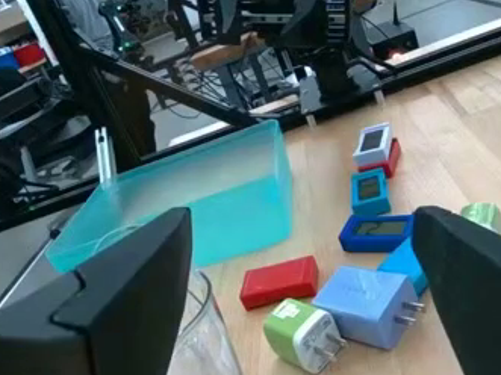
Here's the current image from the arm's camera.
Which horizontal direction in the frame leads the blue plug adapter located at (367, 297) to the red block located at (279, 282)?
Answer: left
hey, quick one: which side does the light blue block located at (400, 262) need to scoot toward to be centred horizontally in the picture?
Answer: left
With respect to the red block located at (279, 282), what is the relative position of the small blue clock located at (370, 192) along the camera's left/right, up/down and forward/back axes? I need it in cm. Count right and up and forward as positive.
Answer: +8.7, +6.5, +6.9
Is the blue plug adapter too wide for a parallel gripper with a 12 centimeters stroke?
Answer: no
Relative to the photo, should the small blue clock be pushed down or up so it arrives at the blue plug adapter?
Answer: down
